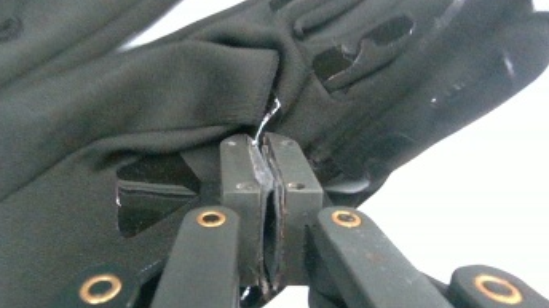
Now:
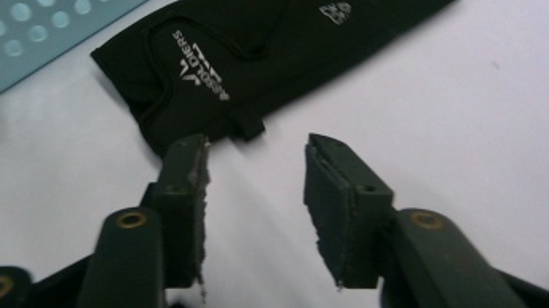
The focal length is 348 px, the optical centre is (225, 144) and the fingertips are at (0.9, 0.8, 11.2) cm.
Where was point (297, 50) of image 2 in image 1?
[54, 20]
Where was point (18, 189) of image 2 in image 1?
out of view
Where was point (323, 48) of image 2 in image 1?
[88, 14]
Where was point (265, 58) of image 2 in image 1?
[14, 36]
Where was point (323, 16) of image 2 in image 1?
out of view
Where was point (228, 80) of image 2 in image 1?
out of view
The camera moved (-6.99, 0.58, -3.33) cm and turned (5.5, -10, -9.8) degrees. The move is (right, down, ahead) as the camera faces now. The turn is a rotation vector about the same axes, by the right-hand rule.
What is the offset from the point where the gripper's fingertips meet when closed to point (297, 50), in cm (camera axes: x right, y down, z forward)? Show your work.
Same point in image 1: (54, 20)
Lens distortion: small
Without the rotation = (54, 20) rotated by (-5.5, 10, 9.8) degrees = (146, 43)
Shift in x = 146 - 297 = -151 px
Pixels from centre = 146 - 225 = -79 px
Depth = (focal length * move right - pixels from centre * move ahead) / shift = (348 * (-6.99) - (-79) * (-3.33)) / (-151) = (-2432.52 - 263.07) / (-151) = -2695.59 / (-151) = 17.9 cm
Right of the camera = (x - centre x) * depth / focal length = (297 - 225) * 17.9 / 348 = 3.7 cm
Down from the camera = (y - centre y) * depth / focal length = (50 - 144) * 17.9 / 348 = -4.8 cm
Offset = (right, down, depth) - fingertips = (3.7, -4.8, 17.9) - (0.9, 0.8, 11.2) = (2.8, -5.6, 6.7) cm
Would closing now pinch that exact spot? no
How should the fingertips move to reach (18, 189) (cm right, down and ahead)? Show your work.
Same point in image 1: out of view, so can't triangulate
Depth ≈ 17.4 cm
Right of the camera ≈ -10.5 cm
Down from the camera ≈ 2.3 cm
Offset = (right, down, depth) - fingertips = (-10.5, 2.3, 17.4) - (0.9, 0.8, 11.2) = (-11.4, 1.5, 6.2) cm
Would closing now pinch that exact spot? no
